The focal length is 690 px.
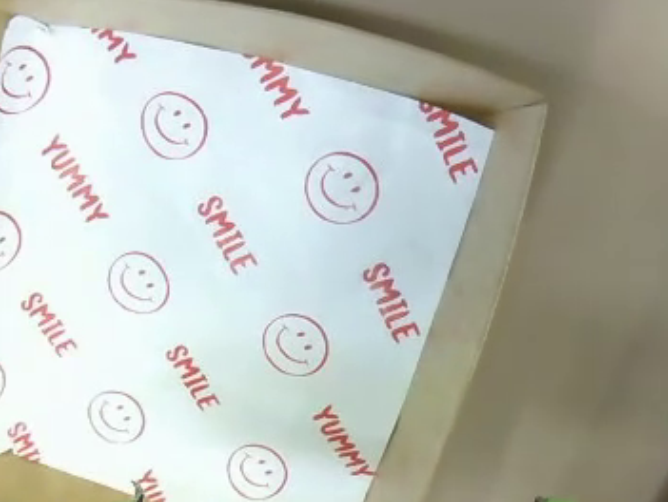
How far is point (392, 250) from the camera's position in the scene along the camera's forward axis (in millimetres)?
161

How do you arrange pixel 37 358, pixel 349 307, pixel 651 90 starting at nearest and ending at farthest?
1. pixel 651 90
2. pixel 349 307
3. pixel 37 358

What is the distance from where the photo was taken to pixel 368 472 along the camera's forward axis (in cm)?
18.0

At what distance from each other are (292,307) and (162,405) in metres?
0.050

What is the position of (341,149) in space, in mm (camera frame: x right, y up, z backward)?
(2, 23, -157)

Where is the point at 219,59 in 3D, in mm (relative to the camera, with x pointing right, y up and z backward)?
(-26, 45, -155)

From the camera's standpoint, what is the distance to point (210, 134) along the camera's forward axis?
6.33 inches

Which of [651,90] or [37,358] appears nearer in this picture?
[651,90]

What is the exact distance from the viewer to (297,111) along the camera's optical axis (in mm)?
156

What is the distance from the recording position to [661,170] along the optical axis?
0.496 ft

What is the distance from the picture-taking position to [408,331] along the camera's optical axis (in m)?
0.166

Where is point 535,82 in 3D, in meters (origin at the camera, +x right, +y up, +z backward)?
(0.046, 0.039, -0.151)

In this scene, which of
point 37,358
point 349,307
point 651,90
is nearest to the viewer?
point 651,90

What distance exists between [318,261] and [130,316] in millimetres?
55

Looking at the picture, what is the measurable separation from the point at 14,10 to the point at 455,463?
16.7 centimetres

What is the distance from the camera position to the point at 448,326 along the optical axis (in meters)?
0.160

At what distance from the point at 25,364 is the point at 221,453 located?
0.065 meters

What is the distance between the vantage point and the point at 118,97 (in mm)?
162

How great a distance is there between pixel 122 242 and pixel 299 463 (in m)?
0.076

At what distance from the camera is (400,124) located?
15.3 cm

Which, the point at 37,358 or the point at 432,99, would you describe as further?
the point at 37,358

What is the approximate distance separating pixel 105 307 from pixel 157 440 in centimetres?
4.2

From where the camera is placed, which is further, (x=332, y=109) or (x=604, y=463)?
(x=604, y=463)
